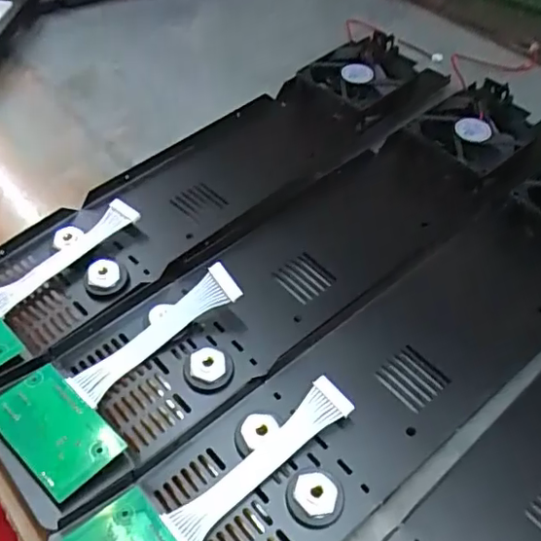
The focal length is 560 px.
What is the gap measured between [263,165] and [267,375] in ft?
0.599

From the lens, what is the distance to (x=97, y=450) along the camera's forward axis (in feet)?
0.985

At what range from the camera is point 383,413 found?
13.00 inches

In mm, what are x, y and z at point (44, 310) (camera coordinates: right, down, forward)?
(-155, 28, 380)

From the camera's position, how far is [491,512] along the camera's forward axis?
292 millimetres

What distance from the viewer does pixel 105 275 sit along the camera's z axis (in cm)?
38.0

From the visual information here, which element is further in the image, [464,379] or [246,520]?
[464,379]

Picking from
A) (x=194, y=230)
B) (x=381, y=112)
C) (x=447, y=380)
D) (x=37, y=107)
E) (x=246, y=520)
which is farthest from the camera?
(x=37, y=107)

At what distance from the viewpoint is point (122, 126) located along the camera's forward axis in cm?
52.1

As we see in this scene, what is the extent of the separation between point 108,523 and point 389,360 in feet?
0.617

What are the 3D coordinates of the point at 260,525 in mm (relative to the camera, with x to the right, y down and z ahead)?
(-5, 134, 289)

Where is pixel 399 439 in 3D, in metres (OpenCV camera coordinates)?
(0.073, 0.096, 0.319)

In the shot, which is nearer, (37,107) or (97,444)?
(97,444)

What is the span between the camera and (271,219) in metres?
0.420

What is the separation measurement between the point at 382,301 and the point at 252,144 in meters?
0.182

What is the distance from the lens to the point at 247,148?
47.0cm

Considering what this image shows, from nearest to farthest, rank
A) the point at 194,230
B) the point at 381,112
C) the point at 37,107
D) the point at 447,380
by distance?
the point at 447,380, the point at 194,230, the point at 381,112, the point at 37,107

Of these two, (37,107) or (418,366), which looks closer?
(418,366)

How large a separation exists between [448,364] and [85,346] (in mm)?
228

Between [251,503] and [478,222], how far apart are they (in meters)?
0.262

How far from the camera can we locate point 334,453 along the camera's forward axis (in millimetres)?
314

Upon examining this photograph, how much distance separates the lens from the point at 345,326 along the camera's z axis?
363 mm

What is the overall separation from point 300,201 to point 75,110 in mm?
273
